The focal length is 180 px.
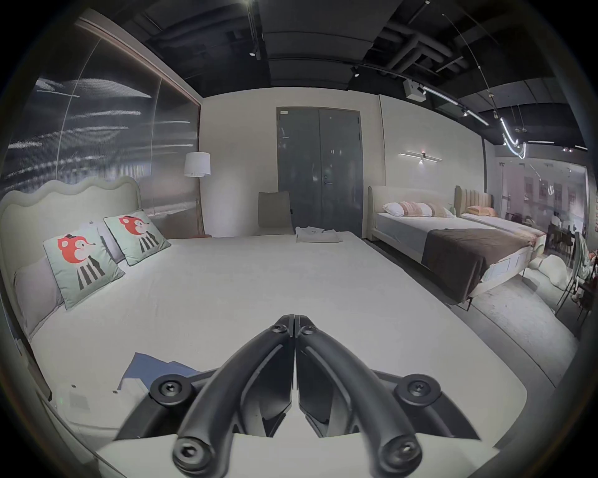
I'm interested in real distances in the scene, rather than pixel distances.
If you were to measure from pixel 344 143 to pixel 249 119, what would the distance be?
1661 mm

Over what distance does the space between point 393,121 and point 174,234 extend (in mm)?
4104

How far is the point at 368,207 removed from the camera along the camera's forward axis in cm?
292.9

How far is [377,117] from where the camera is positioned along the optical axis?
8.335 feet

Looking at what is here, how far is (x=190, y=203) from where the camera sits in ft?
7.89

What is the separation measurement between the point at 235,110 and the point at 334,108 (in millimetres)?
1703

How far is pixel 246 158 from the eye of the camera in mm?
2611

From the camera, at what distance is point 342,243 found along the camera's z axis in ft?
3.64

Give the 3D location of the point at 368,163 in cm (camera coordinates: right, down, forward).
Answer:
(121.7, -134.8, 276.7)

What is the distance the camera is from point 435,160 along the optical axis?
8.982 feet

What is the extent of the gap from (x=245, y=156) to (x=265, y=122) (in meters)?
0.68

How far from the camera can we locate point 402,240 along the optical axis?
6.506ft

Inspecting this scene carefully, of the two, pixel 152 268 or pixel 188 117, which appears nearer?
pixel 152 268

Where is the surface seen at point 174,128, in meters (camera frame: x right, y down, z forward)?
(-1.752, -1.578, 1.762)

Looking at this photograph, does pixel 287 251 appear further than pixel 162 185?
No

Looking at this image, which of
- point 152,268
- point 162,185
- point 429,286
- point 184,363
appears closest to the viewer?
point 184,363

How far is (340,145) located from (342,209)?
3.670 ft

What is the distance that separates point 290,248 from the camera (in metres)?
1.04

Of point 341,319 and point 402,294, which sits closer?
point 341,319

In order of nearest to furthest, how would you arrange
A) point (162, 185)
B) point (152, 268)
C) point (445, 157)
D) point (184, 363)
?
point (184, 363), point (152, 268), point (162, 185), point (445, 157)

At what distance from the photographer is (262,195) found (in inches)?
79.23

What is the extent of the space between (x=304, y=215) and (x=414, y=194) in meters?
2.05

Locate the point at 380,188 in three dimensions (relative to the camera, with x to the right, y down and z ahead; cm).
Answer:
(138.0, -87.5, 271.4)
